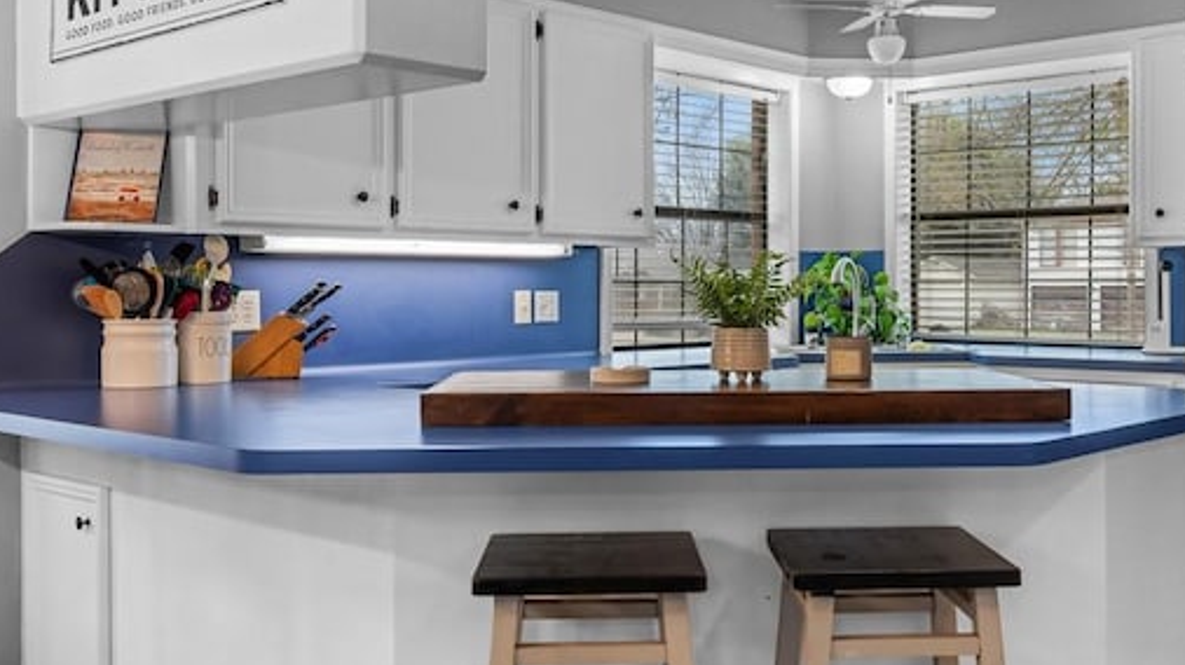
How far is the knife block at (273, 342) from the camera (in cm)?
371.9
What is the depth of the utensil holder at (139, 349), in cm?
338.3
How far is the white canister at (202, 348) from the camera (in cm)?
353.1
